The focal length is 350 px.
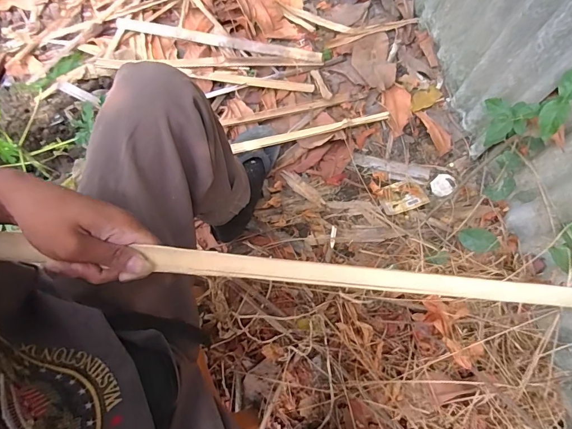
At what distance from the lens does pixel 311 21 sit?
3.379 ft

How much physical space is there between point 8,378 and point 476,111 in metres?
0.944

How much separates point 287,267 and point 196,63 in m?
0.841

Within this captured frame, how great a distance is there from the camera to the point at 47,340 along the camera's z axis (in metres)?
0.390

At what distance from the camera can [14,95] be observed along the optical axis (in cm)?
98.2

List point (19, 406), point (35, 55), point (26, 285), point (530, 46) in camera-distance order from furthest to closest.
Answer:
1. point (35, 55)
2. point (530, 46)
3. point (26, 285)
4. point (19, 406)

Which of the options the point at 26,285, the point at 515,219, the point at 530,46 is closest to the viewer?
the point at 26,285

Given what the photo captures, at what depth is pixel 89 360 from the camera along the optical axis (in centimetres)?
37.8

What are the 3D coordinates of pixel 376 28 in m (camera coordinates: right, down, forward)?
(0.258, -0.528, 1.000)

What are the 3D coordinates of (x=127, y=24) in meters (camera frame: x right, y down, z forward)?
(-0.449, -0.540, 1.009)

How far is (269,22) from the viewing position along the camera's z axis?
103.5 cm

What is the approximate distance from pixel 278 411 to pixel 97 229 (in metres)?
0.589

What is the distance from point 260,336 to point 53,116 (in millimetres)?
724

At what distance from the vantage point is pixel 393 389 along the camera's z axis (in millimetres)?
647

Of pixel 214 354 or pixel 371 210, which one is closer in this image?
pixel 214 354

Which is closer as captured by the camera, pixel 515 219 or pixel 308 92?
pixel 515 219

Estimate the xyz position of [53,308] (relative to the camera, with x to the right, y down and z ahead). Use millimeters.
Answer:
(-267, 109, 410)

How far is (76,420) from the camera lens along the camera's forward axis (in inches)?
13.13

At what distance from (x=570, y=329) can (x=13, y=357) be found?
0.861 meters

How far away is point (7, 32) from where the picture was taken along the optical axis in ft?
3.530

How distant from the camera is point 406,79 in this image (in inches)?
36.31

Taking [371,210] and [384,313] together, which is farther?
[371,210]

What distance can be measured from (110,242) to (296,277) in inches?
6.47
